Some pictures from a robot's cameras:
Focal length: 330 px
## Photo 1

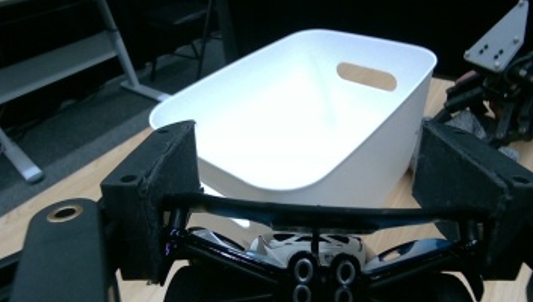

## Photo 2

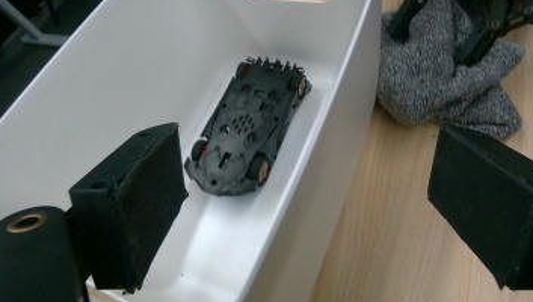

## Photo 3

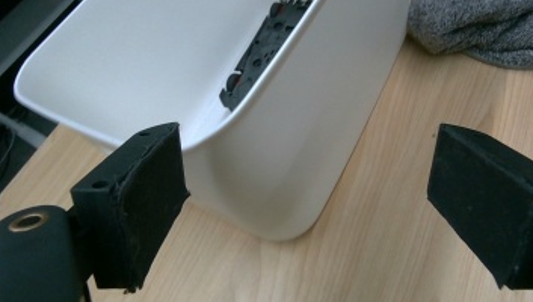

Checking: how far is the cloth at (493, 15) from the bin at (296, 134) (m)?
0.19 m

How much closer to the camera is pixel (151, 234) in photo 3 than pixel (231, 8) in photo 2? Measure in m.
0.22 m

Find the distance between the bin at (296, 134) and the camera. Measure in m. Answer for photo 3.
0.18 m

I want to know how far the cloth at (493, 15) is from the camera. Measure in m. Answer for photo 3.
0.23 m

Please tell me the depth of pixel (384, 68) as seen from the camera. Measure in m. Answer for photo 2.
0.27 m

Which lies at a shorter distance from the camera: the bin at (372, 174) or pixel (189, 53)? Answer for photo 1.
the bin at (372, 174)

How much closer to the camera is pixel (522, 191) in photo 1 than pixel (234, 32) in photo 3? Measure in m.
0.28 m

